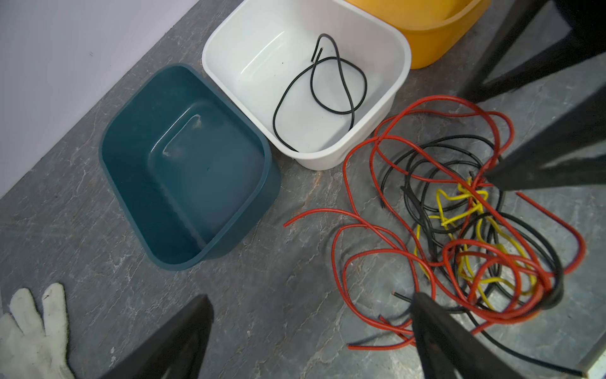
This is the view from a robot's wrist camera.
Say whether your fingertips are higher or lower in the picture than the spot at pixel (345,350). Higher.
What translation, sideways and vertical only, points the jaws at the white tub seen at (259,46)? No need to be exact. Left: 69 millimeters and up: 121 millimeters.
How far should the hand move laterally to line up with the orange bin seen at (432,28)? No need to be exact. Right: 123 millimeters.
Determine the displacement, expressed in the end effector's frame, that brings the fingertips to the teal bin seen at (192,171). Left: 164 millimeters, down: 34 millimeters and forward: 228 millimeters.
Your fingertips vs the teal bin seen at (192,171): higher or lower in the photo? Lower.
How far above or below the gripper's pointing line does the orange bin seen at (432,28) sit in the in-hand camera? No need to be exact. Up: 123 millimeters.
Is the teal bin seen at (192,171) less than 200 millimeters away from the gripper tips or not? No.
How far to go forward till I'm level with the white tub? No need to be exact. 325 millimeters.
